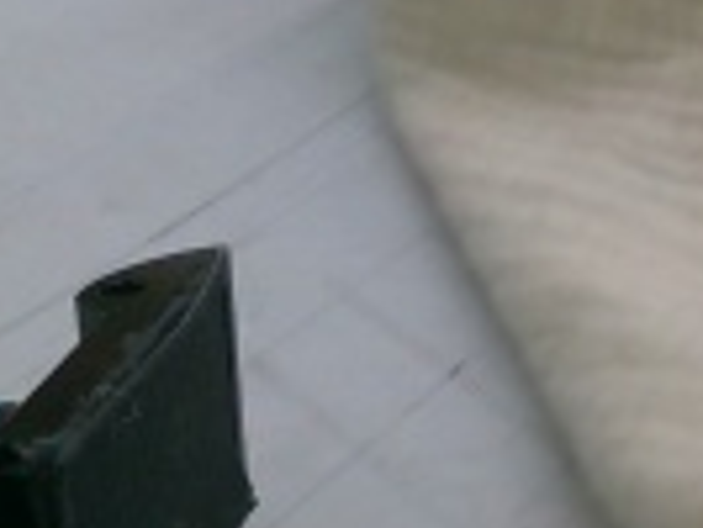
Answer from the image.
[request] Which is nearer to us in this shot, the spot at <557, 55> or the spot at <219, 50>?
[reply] The spot at <557, 55>.
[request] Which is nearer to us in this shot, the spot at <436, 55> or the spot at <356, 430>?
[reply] The spot at <356, 430>.
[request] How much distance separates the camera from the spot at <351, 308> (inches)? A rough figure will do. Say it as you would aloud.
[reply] Seven inches.
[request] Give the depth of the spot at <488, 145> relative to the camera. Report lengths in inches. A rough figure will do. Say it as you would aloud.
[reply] Eight inches.
